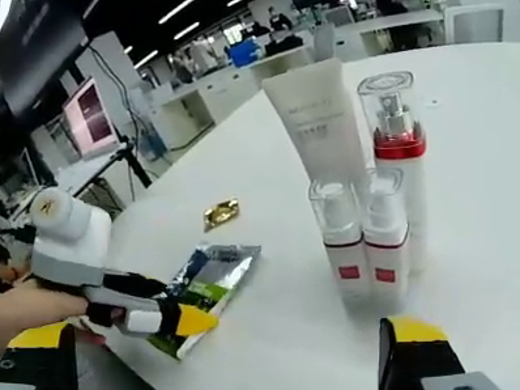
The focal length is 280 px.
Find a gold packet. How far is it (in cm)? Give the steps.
Location: (222, 212)
Endpoints: (204, 221), (238, 204)
Span in pixels = √((238 - 204)² + (221 - 204)²) = 38 px
Actual span ≈ 6.3 cm
Depth = focal length × actual span / span in pixels = 280 × 6.3 / 38 = 46.4 cm
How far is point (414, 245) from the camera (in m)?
0.182
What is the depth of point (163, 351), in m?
0.268
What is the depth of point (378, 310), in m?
0.196
